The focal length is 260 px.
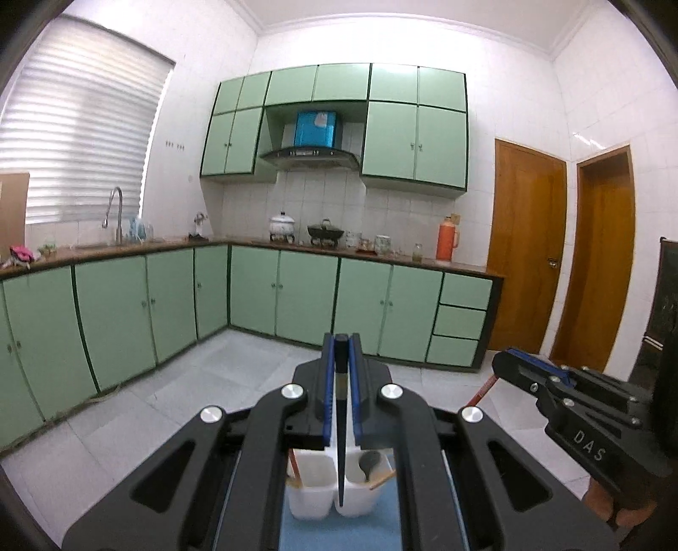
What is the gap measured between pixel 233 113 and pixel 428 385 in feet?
9.061

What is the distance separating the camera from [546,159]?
176.7cm

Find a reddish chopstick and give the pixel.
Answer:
[295,468]

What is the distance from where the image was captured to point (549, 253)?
192.2 cm

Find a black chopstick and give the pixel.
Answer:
(340, 424)

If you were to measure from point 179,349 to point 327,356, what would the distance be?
6.003 ft

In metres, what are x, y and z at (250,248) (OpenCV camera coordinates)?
(-0.710, -0.236, 1.958)

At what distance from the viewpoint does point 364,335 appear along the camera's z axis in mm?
1863

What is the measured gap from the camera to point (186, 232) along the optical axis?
6.752 ft

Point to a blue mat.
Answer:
(339, 534)

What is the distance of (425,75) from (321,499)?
2383mm

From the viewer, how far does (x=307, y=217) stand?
7.780ft

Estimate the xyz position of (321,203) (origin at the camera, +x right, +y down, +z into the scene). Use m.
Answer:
(-0.176, -0.683, 2.324)

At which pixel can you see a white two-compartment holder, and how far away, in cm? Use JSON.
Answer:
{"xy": [314, 488], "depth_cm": 25.7}

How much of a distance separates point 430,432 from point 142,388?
1.639 m

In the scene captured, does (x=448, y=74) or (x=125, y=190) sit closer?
(x=125, y=190)

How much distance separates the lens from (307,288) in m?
1.903

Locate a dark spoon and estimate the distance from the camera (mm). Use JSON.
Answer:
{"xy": [370, 464], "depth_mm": 321}

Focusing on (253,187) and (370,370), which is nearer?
(370,370)

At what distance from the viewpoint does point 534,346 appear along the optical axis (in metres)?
2.084

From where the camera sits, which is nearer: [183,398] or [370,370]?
[370,370]

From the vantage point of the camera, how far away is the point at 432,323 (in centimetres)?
173.8
